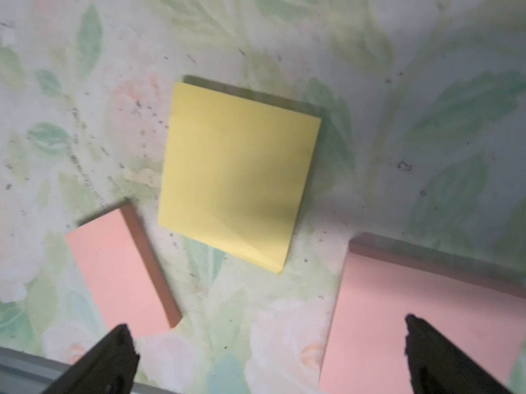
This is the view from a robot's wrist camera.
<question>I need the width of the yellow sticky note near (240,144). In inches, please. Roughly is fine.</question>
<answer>My estimate is 3 inches.</answer>
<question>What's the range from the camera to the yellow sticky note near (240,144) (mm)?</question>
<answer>Around 141 millimetres.</answer>
